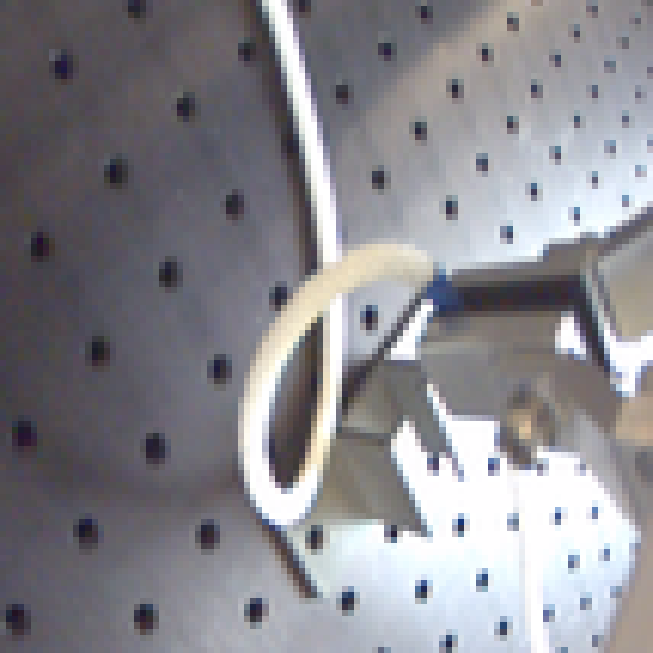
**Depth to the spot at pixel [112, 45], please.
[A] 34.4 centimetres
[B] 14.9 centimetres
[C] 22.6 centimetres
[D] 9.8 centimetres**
[B] 14.9 centimetres

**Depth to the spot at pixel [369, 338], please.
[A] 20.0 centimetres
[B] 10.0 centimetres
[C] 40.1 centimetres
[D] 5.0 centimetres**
[A] 20.0 centimetres

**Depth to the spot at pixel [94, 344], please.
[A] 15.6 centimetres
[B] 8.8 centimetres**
[A] 15.6 centimetres

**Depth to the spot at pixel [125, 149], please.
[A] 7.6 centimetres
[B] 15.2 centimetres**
[B] 15.2 centimetres

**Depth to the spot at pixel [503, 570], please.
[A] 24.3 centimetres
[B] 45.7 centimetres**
[A] 24.3 centimetres

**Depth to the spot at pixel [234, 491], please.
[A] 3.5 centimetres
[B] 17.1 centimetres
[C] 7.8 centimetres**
[B] 17.1 centimetres

